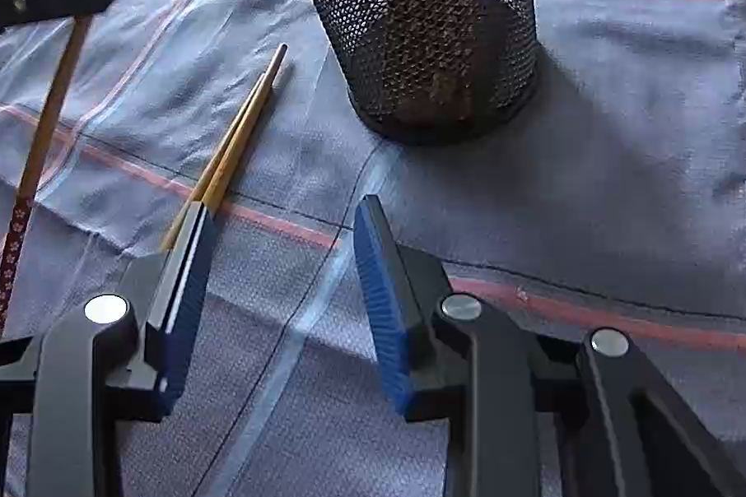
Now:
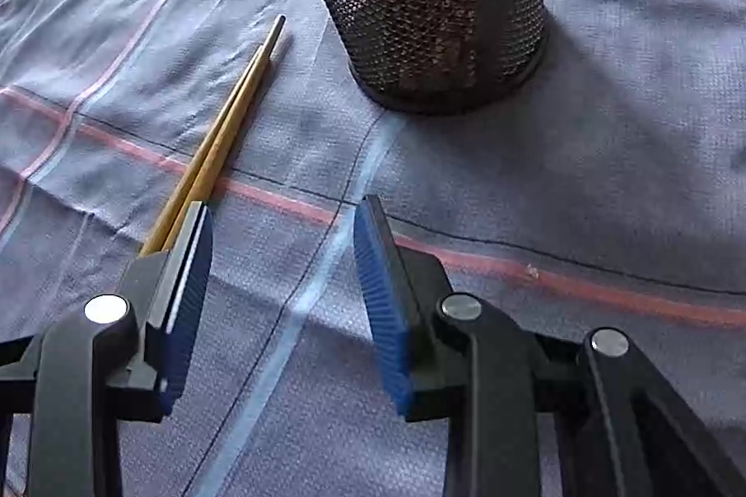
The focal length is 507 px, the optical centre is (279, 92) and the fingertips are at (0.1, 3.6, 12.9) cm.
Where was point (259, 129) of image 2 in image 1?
[262, 155]
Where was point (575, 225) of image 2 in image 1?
[565, 251]
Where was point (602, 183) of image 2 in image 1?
[591, 211]
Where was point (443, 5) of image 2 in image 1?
[441, 40]
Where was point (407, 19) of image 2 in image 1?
[406, 54]
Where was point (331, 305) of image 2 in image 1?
[331, 325]
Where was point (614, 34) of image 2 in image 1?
[605, 67]
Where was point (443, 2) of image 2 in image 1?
[441, 39]
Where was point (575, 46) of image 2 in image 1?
[567, 79]
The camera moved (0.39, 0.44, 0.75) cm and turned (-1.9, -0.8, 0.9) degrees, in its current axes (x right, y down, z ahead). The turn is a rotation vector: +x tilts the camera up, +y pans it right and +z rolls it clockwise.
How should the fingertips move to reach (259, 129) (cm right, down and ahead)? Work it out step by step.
In image 1: (262, 155)
Lens distortion: too large to triangulate
Depth by eye ≈ 20.3 cm
Right of the camera = (x - centre x) · depth / focal length = (259 - 279) · 20.3 / 507 = -0.8 cm
Down from the camera = (y - centre y) · depth / focal length = (129 - 92) · 20.3 / 507 = 1.5 cm
Offset = (right, down, depth) - fingertips = (-0.8, 1.5, 20.3) - (0.1, 3.6, 12.9) = (-0.9, -2.1, 7.4) cm
Between the fingers? no
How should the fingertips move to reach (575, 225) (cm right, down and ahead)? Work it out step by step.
In image 1: (565, 251)
Lens distortion: too large to triangulate
Depth by eye ≈ 12.4 cm
Right of the camera ≈ 8.5 cm
Down from the camera ≈ 3.8 cm
Offset = (right, down, depth) - fingertips = (8.5, 3.8, 12.4) - (0.1, 3.6, 12.9) = (8.4, 0.2, -0.5) cm
Between the fingers? no
